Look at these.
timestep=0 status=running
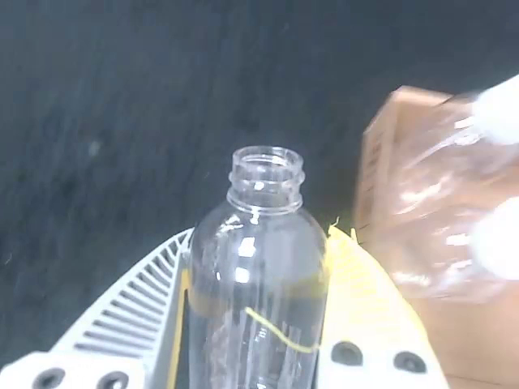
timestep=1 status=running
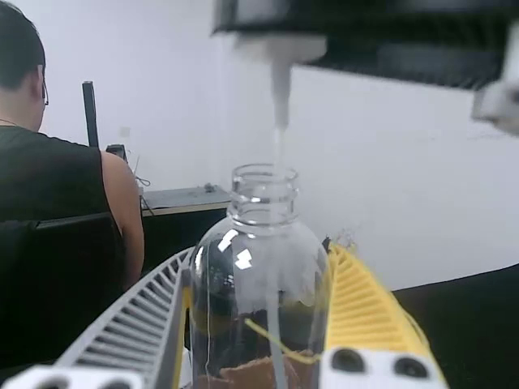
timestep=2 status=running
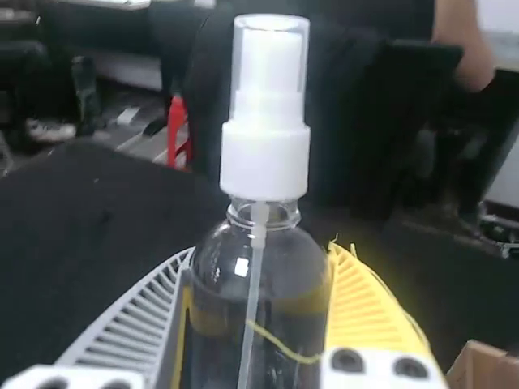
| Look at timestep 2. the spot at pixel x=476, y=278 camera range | 36 cm |
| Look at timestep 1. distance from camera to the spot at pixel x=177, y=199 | 162 cm |
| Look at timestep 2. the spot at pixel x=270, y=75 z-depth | 9 cm |
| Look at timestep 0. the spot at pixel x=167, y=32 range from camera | 28 cm |
